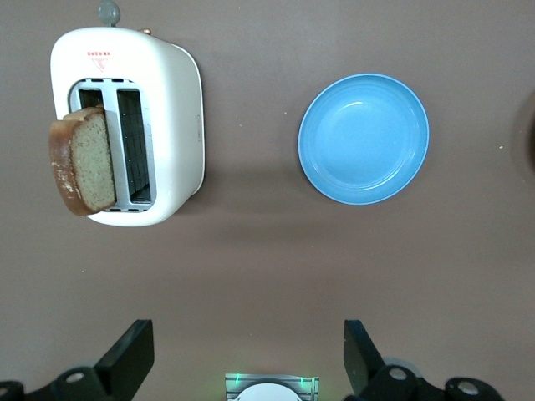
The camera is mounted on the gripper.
1. Turning the image 90 degrees clockwise, in which half would the round shallow blue plastic plate at (363,144) land, bottom or top?
bottom
2. Sharing only one half of the picture, right or left, which half would mostly leave out the toaster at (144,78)?
right
3. If I crop the image to keep only what lies right of the gripper, will the toaster still be in the crop?
no
